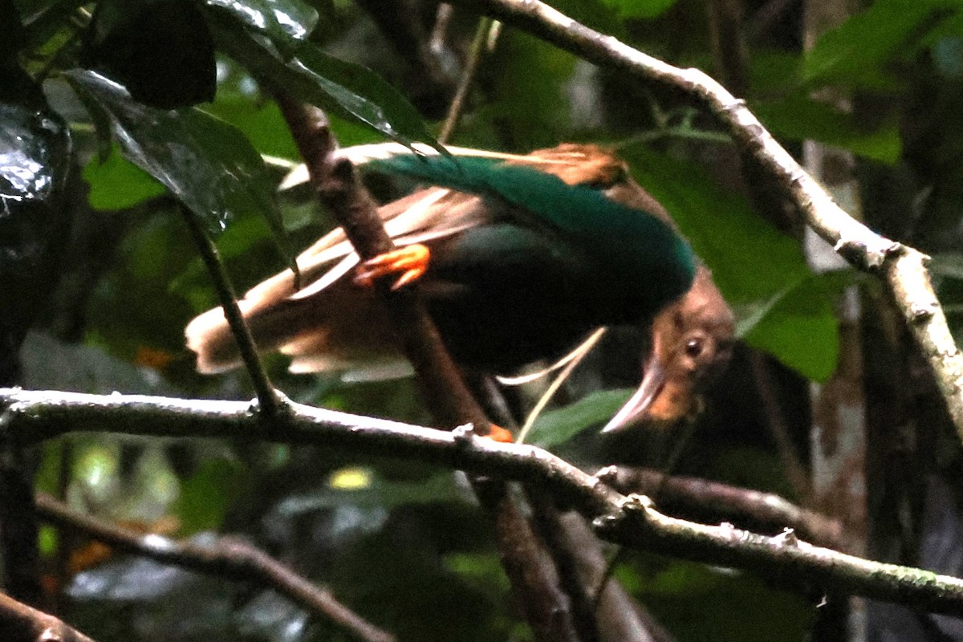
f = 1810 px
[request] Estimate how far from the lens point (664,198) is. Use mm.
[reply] I'd estimate 747 millimeters.
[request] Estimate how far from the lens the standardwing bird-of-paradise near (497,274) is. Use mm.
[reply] I'd estimate 740 millimeters.
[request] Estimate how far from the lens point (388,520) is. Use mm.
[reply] I'd estimate 850 millimeters.
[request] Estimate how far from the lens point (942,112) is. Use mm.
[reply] I'd estimate 839 millimeters.
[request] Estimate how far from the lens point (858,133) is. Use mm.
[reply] I'd estimate 728 millimeters.
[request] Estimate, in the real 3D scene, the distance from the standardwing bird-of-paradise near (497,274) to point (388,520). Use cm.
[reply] Around 16.6 centimeters.
